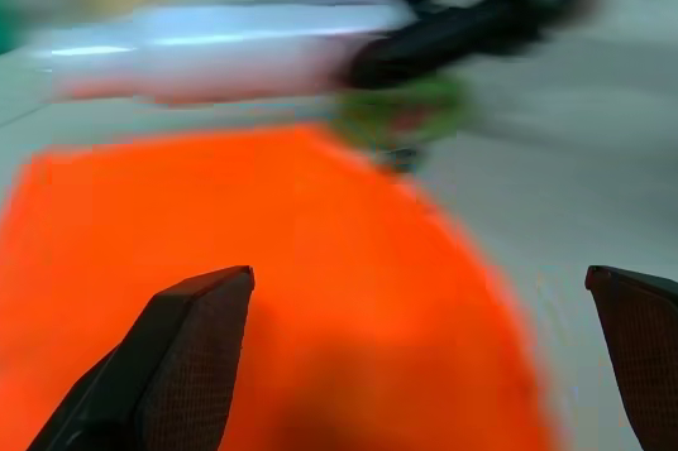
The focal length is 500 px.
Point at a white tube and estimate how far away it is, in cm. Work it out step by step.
Pixel: (230, 52)
Opposite edges: (222, 6), (228, 101)
Apparent size = sqrt((228 - 222)**2 + (101 - 6)**2) = 95 px
Actual size ~ 3.4 cm
Distance = focal length * actual size / apparent size = 500 * 3.4 / 95 = 17.9 cm
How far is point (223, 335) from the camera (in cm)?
8.6
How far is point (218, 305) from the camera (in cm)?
8.5
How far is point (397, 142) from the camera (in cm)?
25.8
